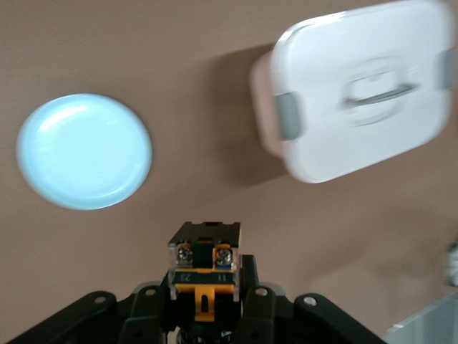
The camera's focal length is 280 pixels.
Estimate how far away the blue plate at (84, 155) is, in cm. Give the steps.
Physical size ~ 18.5 cm
Edge pixels: (84, 94), (84, 208)
Apparent size = 208 - 94 = 114 px
Distance = focal length * physical size / apparent size = 280 * 18.5 / 114 = 45.4 cm
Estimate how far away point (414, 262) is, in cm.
81.9
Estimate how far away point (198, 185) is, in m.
0.534
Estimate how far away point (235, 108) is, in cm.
52.1
